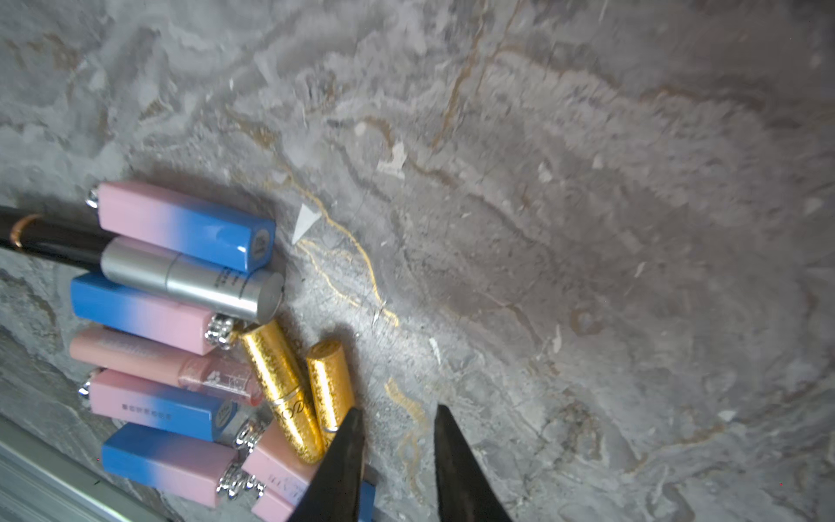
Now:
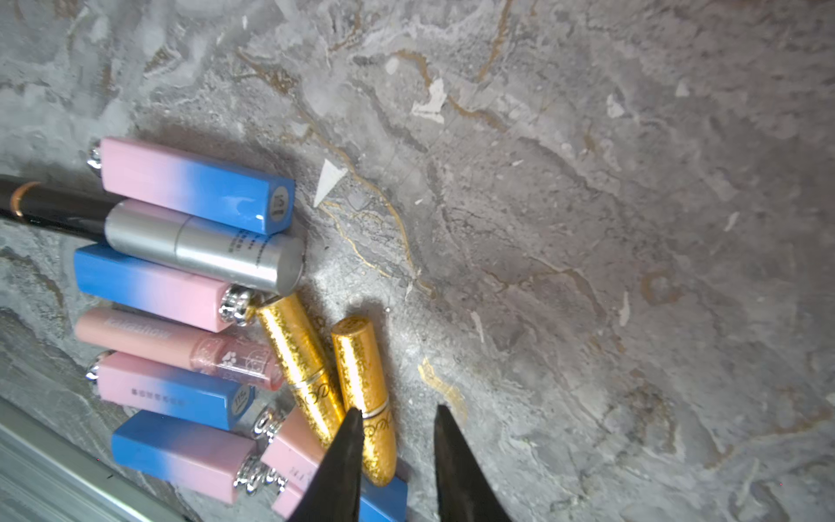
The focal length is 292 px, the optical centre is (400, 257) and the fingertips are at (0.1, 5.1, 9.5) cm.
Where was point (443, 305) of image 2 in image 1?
[406, 332]
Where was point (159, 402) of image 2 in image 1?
[148, 416]
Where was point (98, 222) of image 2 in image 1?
[93, 255]
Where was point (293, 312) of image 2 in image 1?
[272, 338]
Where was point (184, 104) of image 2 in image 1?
[175, 150]
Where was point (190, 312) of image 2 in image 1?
[178, 336]
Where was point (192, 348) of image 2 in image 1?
[179, 367]
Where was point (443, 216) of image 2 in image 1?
[404, 256]
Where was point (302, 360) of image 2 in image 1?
[280, 380]
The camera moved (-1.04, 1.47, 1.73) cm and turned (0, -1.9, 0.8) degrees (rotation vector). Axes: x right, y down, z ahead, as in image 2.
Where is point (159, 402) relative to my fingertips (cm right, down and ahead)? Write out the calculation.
In image 1: (148, 416)
Lens distortion: small, but non-square pixels can throw off triangulation
Estimated depth ≈ 13.9 cm
Right of the camera ≈ -11.5 cm
Down from the camera ≈ 6.5 cm
From the fingertips = (right, down, depth) - fingertips = (-11.5, 6.5, 13.9) - (0.1, 5.1, 9.5) = (-11.6, 1.4, 4.4) cm
Would the fingertips close on that exact spot? no
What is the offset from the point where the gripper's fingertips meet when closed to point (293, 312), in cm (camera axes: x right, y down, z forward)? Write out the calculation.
In image 1: (272, 338)
Lens distortion: small, but non-square pixels can throw off triangulation
Estimated depth ≈ 12.1 cm
Right of the camera ≈ -4.4 cm
Down from the camera ≈ 2.1 cm
From the fingertips = (right, down, depth) - fingertips = (-4.4, 2.1, 12.1) - (0.1, 5.1, 9.5) = (-4.5, -3.0, 2.6) cm
Would the fingertips close on that exact spot? no
